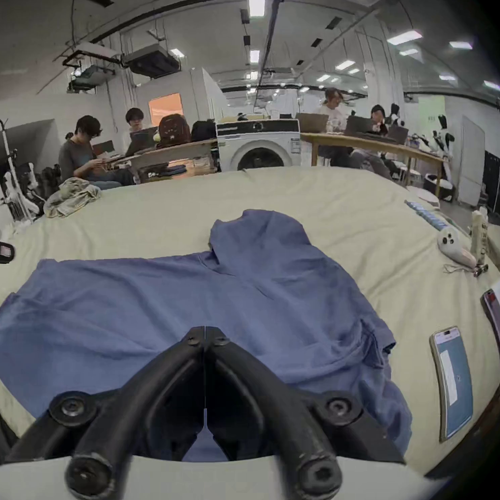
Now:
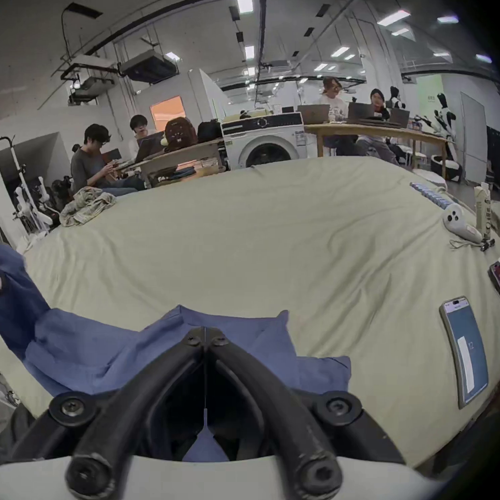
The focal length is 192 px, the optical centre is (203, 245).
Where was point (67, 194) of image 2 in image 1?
[56, 182]
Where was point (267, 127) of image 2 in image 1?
[263, 132]
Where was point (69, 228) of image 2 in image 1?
[52, 219]
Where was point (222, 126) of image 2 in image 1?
[217, 127]
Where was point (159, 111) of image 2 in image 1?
[157, 106]
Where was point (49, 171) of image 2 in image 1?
[41, 158]
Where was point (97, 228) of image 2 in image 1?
[80, 221]
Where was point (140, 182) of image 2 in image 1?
[129, 177]
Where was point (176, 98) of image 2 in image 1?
[175, 95]
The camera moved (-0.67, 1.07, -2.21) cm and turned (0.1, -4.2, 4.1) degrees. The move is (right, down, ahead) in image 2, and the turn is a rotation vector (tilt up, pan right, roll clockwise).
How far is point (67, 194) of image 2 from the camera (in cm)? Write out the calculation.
In image 1: (56, 182)
Lens distortion: too large to triangulate
Estimated depth ≈ 374.5 cm
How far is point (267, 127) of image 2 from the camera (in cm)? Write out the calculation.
In image 1: (263, 132)
Lens distortion: too large to triangulate
Estimated depth ≈ 110.8 cm
